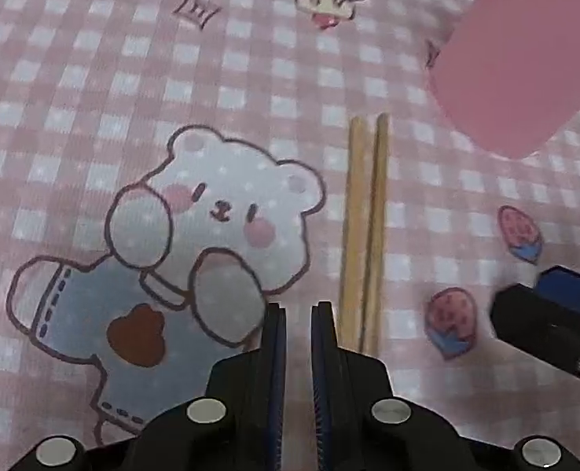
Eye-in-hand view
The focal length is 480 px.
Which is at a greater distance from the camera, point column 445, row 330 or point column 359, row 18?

point column 359, row 18

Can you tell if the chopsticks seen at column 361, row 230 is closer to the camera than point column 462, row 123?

yep

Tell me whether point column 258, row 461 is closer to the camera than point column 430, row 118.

yep

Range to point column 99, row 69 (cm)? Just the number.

19.5

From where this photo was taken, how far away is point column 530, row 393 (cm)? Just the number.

18.5

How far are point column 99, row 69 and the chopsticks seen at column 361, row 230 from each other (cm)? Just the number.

13.4

